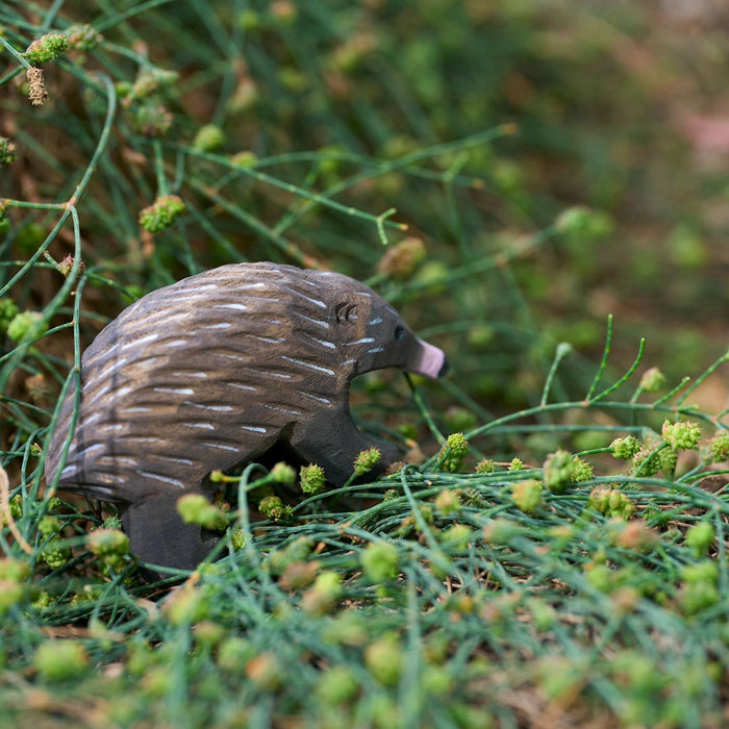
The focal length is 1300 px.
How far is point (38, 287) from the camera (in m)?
0.38
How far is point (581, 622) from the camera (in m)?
0.27
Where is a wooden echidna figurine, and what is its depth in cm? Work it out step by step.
Position in the image: (224, 391)
Edges: (49, 481), (390, 306)
Span in pixels = √((390 − 49)² + (481 − 306)²) = 383 px
Actual span ≈ 8.7 cm
Depth = focal length × actual span / span in pixels = 1300 × 8.7 / 383 = 29.5 cm
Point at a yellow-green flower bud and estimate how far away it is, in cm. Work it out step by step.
Position in the image: (161, 212)
Edges: (142, 226), (181, 199)
Span in pixels = √((181 − 142)² + (226 − 199)²) = 47 px
Actual span ≈ 1.2 cm
Depth = focal length × actual span / span in pixels = 1300 × 1.2 / 47 = 33.2 cm
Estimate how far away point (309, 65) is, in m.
0.46
